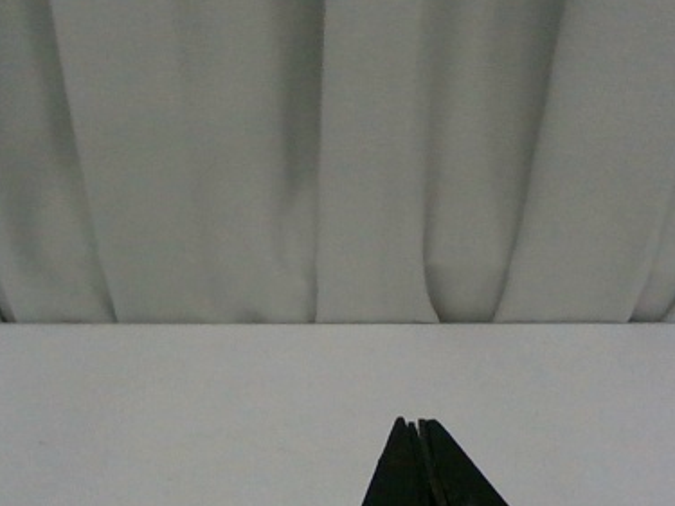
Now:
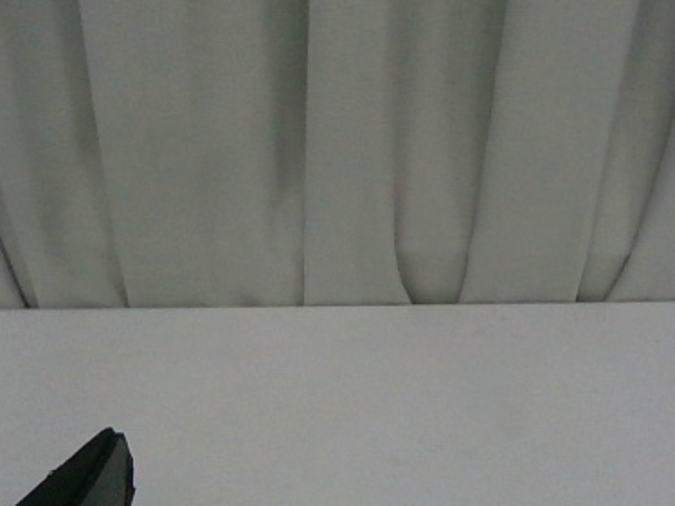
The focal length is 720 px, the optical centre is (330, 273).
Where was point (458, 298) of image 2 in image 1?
[493, 316]
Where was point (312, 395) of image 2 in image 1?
[324, 438]
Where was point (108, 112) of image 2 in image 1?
[84, 104]
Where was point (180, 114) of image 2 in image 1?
[170, 106]
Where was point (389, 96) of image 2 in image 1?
[422, 87]
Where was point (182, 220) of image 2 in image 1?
[175, 228]
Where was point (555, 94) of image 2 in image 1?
[624, 87]
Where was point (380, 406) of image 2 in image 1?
hidden
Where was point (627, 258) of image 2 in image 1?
out of view
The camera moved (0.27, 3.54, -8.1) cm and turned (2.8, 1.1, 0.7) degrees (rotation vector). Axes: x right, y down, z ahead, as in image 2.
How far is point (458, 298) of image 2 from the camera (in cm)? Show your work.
Same point in image 1: (493, 316)
Lens distortion: small
Corrected for the turn = (493, 316) rotated by (-2.8, -1.1, -0.7) degrees = (480, 349)
Parallax in y = 349 - 298 = 51 px
Pixels from centre = 349 - 273 = 76 px
Depth = (focal length × move down - pixels from centre × move ahead) / parallax = (720 × 3.54 - 76 × (-8.1)) / 51 = (2548.8 - (-615.6)) / 51 = 3164.4 / 51 = 62.0 cm
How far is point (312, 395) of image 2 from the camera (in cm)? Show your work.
Same point in image 1: (324, 438)
Lens distortion: small
Corrected for the turn = (324, 438) rotated by (-2.8, -1.1, -0.7) degrees = (312, 476)
Parallax in y = 476 - 395 = 81 px
Pixels from centre = 476 - 273 = 203 px
Depth = (focal length × move down - pixels from centre × move ahead) / parallax = (720 × 3.54 - 203 × (-8.1)) / 81 = (2548.8 - (-1644.3)) / 81 = 4193.1 / 81 = 51.8 cm
